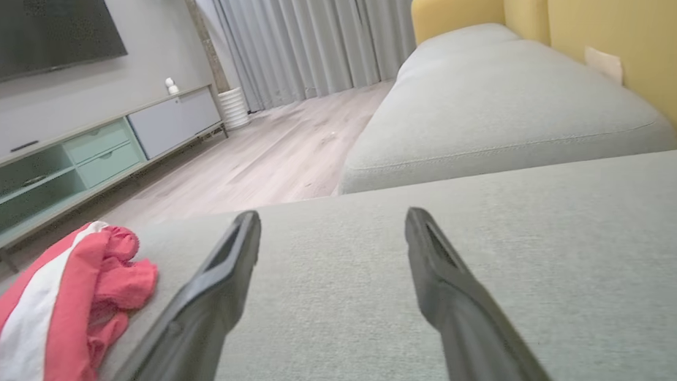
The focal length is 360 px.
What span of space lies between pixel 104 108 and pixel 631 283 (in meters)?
3.08

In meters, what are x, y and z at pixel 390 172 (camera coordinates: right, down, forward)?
(0.094, -0.033, 0.657)

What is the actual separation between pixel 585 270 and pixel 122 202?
2510 mm

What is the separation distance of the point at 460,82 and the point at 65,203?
2.07 metres

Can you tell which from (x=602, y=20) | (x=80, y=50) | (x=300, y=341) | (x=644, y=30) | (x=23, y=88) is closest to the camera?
(x=300, y=341)

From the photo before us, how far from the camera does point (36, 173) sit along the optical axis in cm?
182.7

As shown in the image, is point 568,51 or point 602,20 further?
point 568,51

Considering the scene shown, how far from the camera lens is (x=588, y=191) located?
1.097 feet

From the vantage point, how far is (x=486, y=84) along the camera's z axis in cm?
83.4

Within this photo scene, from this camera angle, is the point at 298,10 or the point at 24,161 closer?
the point at 24,161

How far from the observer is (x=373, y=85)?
11.963 feet

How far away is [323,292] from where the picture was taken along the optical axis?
0.30 m

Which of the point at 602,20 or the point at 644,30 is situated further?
the point at 602,20

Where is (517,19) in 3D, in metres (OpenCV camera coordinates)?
(0.892, -0.853, 1.802)

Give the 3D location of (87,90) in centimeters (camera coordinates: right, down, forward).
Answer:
(-176.3, -70.4, 244.6)

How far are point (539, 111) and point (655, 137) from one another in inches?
6.54

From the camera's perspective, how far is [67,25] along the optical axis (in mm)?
2253

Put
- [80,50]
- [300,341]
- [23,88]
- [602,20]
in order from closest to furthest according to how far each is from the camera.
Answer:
[300,341] → [602,20] → [23,88] → [80,50]

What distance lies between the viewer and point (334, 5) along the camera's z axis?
3.58 meters

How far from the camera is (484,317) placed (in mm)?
70

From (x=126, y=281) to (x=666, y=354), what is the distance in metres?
0.42

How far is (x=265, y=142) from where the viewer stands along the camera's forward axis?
265.0 cm

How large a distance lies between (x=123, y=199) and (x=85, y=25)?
1.23 metres
